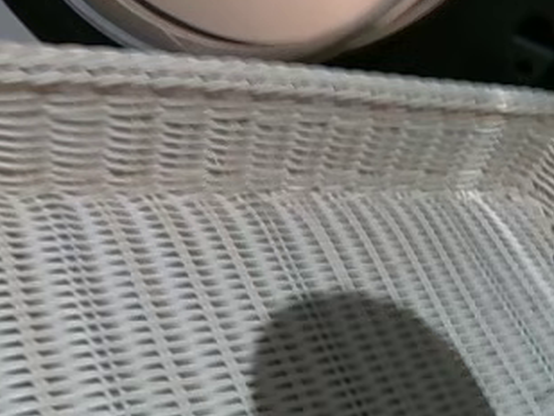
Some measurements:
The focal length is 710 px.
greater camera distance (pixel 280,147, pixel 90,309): pixel 280,147
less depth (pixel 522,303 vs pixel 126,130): pixel 126,130
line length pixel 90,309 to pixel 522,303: 24.9 cm
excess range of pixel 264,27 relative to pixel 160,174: 11.3 cm
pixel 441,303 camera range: 37.3 cm
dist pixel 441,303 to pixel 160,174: 16.0 cm
